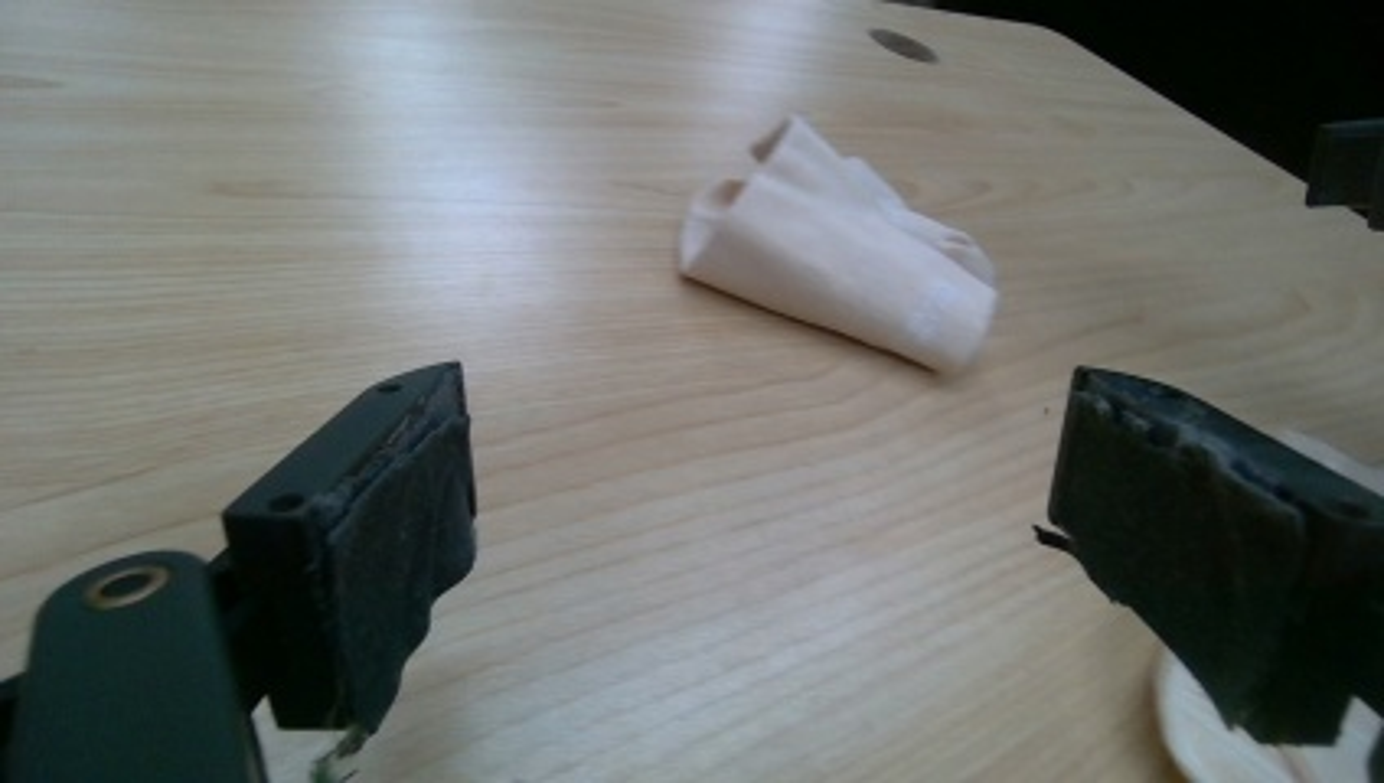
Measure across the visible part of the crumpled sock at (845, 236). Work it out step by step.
Real size ≈ 9.8 cm
Edges: (709, 184), (998, 296)
Size in the image = √((998 − 709)² + (296 − 184)²) = 310 px
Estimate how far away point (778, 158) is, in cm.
20.7
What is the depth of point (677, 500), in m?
0.153
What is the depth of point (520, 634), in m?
0.122
